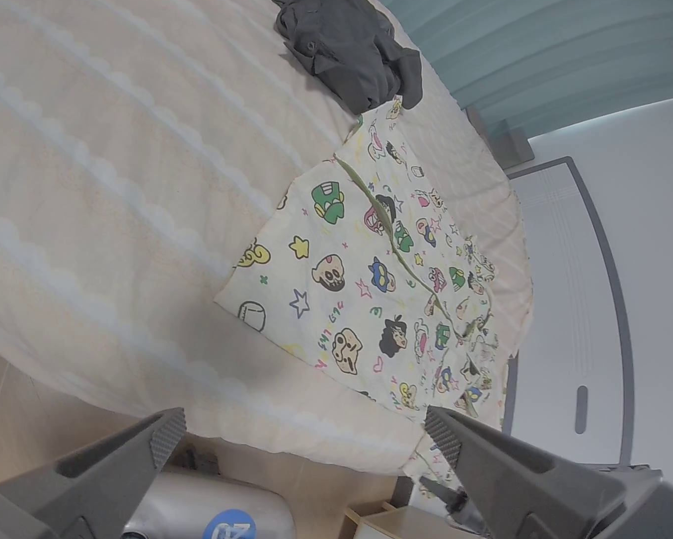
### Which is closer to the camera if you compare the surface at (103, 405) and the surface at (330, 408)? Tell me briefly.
The surface at (103, 405), I think.

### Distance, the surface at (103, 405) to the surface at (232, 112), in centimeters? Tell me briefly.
Estimated: 29.4 cm.

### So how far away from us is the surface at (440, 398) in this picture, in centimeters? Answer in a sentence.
The surface at (440, 398) sits about 38.7 cm away.

